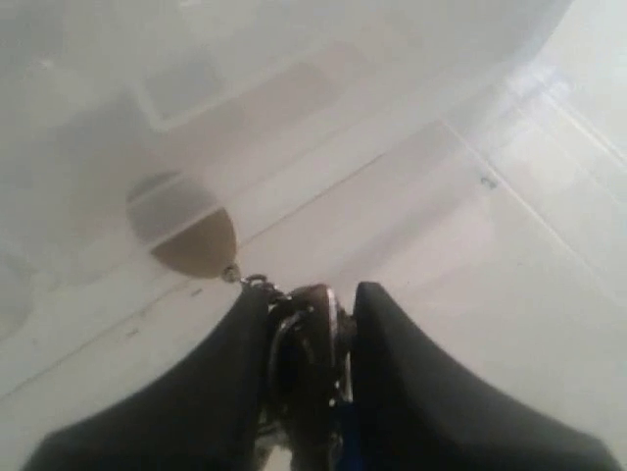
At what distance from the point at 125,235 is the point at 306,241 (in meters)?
0.08

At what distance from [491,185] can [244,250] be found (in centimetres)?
12.4

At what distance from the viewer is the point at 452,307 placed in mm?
214

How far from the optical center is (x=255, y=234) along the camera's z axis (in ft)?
0.74

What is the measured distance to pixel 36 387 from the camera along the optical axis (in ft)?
0.66

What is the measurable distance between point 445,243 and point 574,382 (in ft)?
0.25

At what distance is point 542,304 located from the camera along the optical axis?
0.701 feet

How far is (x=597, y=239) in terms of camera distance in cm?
22.6

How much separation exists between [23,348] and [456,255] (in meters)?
0.19

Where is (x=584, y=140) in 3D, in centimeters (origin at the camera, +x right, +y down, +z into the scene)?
(13.8, -3.7, 24.7)

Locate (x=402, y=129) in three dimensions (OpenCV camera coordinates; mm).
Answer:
(47, -44, 250)

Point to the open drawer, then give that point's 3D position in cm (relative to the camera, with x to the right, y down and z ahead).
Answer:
[470, 246], at (7.4, 1.5, 22.5)

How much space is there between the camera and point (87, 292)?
0.709 feet

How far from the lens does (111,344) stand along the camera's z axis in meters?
0.21

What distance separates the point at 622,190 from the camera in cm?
23.6

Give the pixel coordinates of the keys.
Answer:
[309,347]
